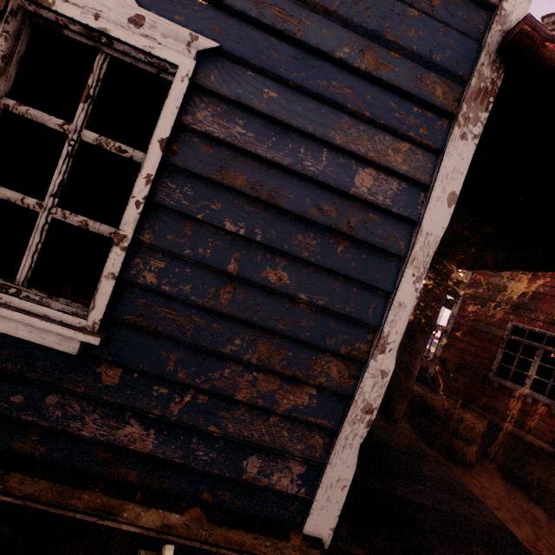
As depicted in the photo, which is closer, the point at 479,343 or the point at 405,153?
the point at 405,153

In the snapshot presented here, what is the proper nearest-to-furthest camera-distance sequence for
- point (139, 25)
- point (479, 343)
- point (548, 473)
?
point (139, 25)
point (548, 473)
point (479, 343)

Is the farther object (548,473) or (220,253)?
(548,473)

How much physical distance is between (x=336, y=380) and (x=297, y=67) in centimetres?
173

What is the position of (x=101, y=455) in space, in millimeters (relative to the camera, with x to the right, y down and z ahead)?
(-932, 946, 1473)

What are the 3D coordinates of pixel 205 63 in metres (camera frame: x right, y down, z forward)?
(-0.37, -1.10, 1.43)

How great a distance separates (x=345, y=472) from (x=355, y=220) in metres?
1.44

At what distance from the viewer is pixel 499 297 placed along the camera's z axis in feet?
24.0

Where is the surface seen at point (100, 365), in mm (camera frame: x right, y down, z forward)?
(-929, 461, 1453)

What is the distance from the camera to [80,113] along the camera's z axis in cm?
142

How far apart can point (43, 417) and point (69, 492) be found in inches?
15.3

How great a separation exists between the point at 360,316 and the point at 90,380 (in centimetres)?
148

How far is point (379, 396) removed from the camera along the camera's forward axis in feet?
5.24

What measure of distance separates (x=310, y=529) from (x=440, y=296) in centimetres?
337

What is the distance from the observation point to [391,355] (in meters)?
1.59

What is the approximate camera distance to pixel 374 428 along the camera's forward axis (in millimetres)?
3477

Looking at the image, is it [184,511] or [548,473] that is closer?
[184,511]

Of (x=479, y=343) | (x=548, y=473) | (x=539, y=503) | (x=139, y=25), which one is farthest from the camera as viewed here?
(x=479, y=343)

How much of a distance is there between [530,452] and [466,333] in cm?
280

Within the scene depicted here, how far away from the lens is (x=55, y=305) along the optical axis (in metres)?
1.41

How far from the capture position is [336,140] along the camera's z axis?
1.51 metres

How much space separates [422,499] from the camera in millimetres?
2369

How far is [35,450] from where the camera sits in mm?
1431
